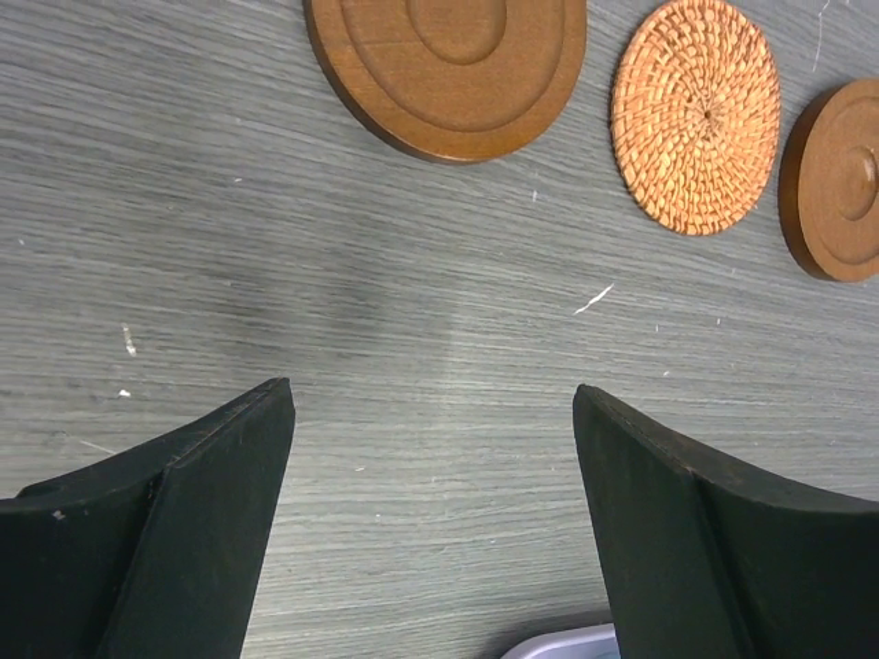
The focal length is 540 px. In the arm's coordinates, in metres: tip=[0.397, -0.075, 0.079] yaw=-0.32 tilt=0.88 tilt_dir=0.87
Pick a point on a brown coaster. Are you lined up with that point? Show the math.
Brown coaster: at (828, 181)
Spot straight below the gripper: (366, 362)
Gap right in the picture ~ 0.253 m
Gap up in the picture ~ 0.088 m
Picture right, in the arm's axes = (cos(yaw), sin(yaw)) = (cos(-0.32), sin(-0.32)) = (0.949, -0.315)
Picture up, in the arm's axes = (-sin(yaw), cos(yaw)) = (0.315, 0.949)
Move = gap right * picture right + gap up * picture up = 0.253 * (0.949, -0.315) + 0.088 * (0.315, 0.949) = (0.268, 0.004) m
Target = tip + move = (0.397, -0.075) + (0.268, 0.004) = (0.665, -0.071) m
Length of the move = sqrt(0.268**2 + 0.004**2) = 0.268 m
Lined up (within 0.02 m)? 0.268 >= 0.02, so no
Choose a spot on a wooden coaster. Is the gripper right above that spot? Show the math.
Wooden coaster: at (459, 81)
Spot straight below the gripper: (366, 362)
Gap right in the picture ~ 0.031 m
Gap up in the picture ~ 0.104 m
Picture right, in the arm's axes = (cos(yaw), sin(yaw)) = (cos(-0.32), sin(-0.32)) = (0.949, -0.315)
Picture up, in the arm's axes = (-sin(yaw), cos(yaw)) = (0.315, 0.949)
Move = gap right * picture right + gap up * picture up = 0.031 * (0.949, -0.315) + 0.104 * (0.315, 0.949) = (0.062, 0.089) m
Target = tip + move = (0.397, -0.075) + (0.062, 0.089) = (0.459, 0.014) m
Length of the move = sqrt(0.062**2 + 0.089**2) = 0.108 m
Lined up (within 0.02 m)? 0.108 >= 0.02, so no
